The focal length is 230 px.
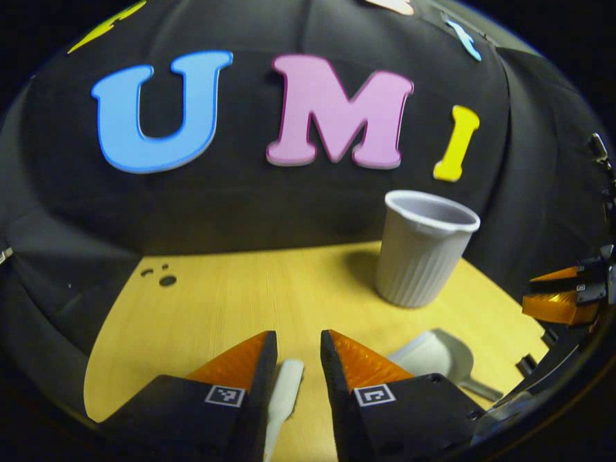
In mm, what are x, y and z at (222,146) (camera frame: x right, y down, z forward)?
(-163, -186, 374)

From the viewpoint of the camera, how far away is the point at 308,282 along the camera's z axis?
19.98 inches

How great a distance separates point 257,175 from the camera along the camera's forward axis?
427mm

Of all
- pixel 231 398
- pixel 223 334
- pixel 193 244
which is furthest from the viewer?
pixel 193 244

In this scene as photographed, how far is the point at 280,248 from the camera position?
59.2cm

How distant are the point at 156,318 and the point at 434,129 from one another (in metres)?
0.824

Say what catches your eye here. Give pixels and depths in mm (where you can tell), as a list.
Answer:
- wooden desktop [239, 299]: 450 mm
- bin [425, 250]
- small white broom [283, 392]
- white dustpan [439, 358]

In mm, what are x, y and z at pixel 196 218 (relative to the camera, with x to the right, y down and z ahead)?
(-251, -33, 452)

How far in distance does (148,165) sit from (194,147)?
0.111 meters

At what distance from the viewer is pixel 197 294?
0.451 meters

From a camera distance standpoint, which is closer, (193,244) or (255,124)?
(255,124)

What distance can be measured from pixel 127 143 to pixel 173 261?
0.394 m

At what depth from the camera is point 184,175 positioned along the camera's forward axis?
1.274 feet

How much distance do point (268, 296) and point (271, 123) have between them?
0.408 metres

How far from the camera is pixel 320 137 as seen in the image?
40.4 centimetres

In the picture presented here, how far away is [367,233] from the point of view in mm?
595

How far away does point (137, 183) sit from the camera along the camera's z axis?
0.364 m
